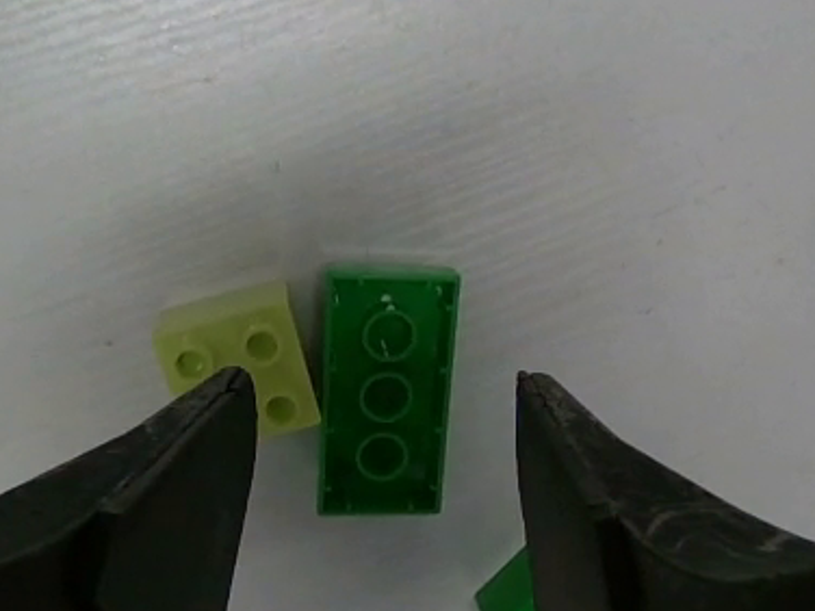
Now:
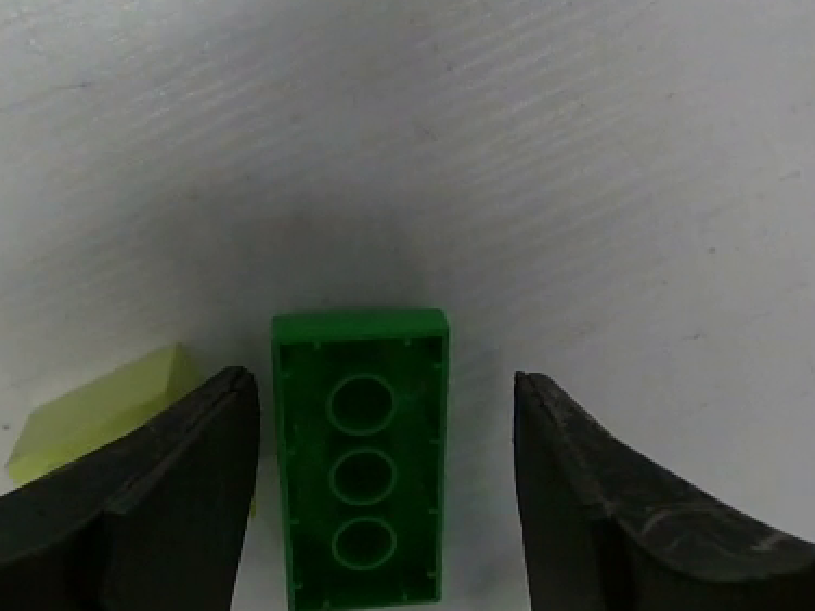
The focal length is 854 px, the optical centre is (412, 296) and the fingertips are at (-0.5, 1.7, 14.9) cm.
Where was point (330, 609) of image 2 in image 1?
[351, 512]
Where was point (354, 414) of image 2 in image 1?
[383, 344]
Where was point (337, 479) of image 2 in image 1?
[365, 397]
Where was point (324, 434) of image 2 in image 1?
[359, 357]
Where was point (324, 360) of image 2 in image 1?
[364, 295]
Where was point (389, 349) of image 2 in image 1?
[413, 291]
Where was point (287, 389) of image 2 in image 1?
[334, 315]
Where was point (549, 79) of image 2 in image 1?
[540, 101]
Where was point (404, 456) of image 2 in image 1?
[418, 382]
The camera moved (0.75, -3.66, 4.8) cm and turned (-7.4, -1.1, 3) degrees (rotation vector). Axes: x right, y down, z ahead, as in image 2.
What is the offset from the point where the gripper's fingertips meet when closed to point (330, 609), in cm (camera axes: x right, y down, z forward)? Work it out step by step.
In image 1: (351, 512)
Lens distortion: small
With the camera's turn undone = (351, 512) rotated by (7.4, 1.1, -3) degrees = (377, 400)
Shift in y = 400 − 609 = -209 px
Pixels from centre = 400 − 296 = 104 px
Depth = (focal length × move down − pixels from centre × move ahead) / shift = (854 × (-3.66) − 104 × 4.8) / (-209) = (-3125.64 − 499.2) / (-209) = -3624.84 / (-209) = 17.3 cm
Right of the camera = (x − centre x) × depth / focal length = (330 − 412) × 17.3 / 854 = -1.7 cm
Down from the camera = (y − centre y) × depth / focal length = (609 − 296) × 17.3 / 854 = 6.3 cm
Offset = (right, down, depth) − fingertips = (-1.7, 6.3, 17.3) − (-0.5, 1.7, 14.9) = (-1.2, 4.6, 2.4) cm
Is that point where the fingertips would close? no
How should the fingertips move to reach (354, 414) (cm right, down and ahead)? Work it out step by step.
In image 1: (383, 344)
Lens distortion: small
With the camera's turn undone = (383, 344) rotated by (7.4, 1.1, -3) degrees = (399, 235)
Shift in y = 235 − 414 = -179 px
Pixels from centre = 235 − 296 = -61 px
Depth = (focal length × move down − pixels from centre × move ahead) / shift = (854 × (-3.66) − (-61) × 4.8) / (-179) = (-3125.64 − (-292.8)) / (-179) = -2832.84 / (-179) = 15.8 cm
Right of the camera = (x − centre x) × depth / focal length = (354 − 412) × 15.8 / 854 = -1.1 cm
Down from the camera = (y − centre y) × depth / focal length = (414 − 296) × 15.8 / 854 = 2.2 cm
Offset = (right, down, depth) − fingertips = (-1.1, 2.2, 15.8) − (-0.5, 1.7, 14.9) = (-0.6, 0.5, 0.9) cm
Is that point where the fingertips would close? maybe
